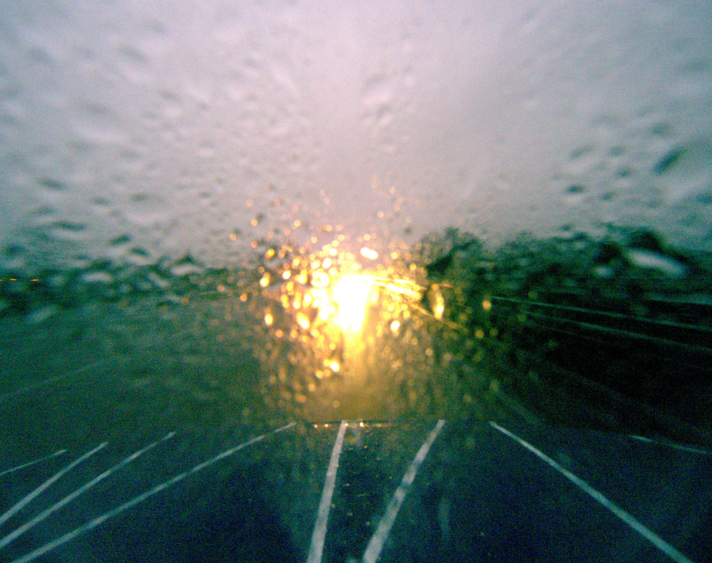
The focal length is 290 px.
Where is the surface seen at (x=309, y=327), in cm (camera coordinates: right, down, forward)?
(-150, 145, 916)

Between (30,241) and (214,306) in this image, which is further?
(30,241)

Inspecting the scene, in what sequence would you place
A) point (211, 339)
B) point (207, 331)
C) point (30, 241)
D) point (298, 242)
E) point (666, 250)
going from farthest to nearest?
point (298, 242) > point (666, 250) > point (30, 241) > point (207, 331) > point (211, 339)

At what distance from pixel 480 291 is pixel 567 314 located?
10.7 ft

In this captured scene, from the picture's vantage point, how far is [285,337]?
25.8 ft

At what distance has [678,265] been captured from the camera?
35864mm

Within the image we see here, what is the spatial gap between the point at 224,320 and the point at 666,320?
1180 centimetres

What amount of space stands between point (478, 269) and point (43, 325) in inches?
1861

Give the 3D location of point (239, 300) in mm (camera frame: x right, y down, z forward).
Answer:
(-8565, 1353, 20822)

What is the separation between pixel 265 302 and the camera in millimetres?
18142

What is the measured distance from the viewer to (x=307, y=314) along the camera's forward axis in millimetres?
11941

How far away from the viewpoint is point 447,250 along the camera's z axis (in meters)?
60.8

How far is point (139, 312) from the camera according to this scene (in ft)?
48.4

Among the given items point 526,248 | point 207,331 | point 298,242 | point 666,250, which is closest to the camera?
point 207,331

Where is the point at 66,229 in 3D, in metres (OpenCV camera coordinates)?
(-22.83, -4.05, 21.75)

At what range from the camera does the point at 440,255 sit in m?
69.7

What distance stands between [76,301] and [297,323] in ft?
80.0

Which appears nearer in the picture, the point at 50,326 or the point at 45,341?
the point at 45,341

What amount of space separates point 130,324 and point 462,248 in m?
49.1

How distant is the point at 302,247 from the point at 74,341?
216ft

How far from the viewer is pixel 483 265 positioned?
45765 millimetres

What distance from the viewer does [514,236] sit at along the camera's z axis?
77.8 m
